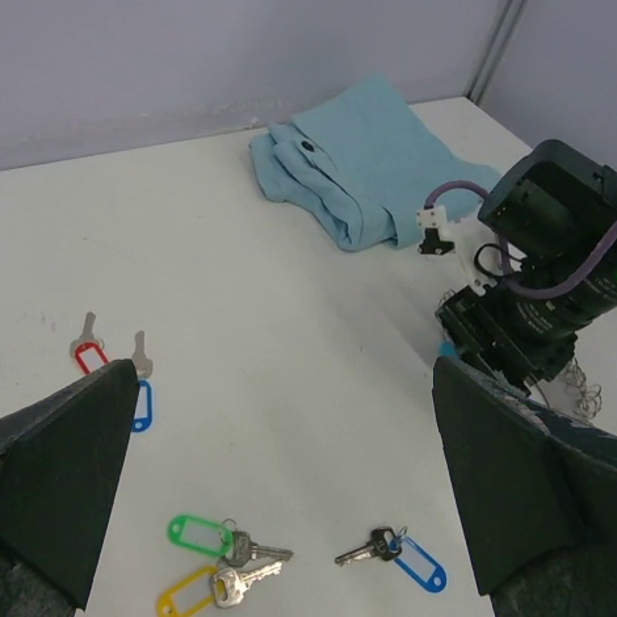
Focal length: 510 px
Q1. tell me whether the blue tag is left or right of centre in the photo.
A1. right

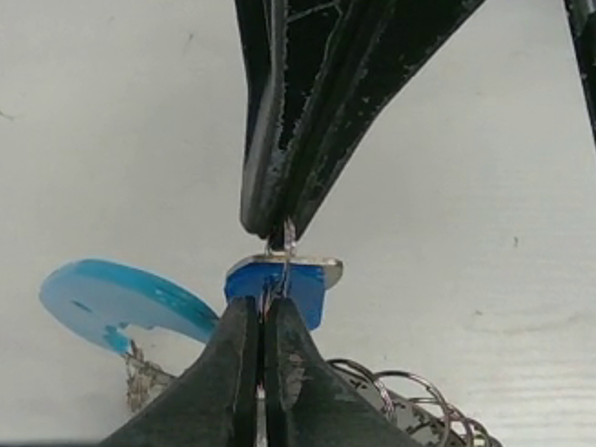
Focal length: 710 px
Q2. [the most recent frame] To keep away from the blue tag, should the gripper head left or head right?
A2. right

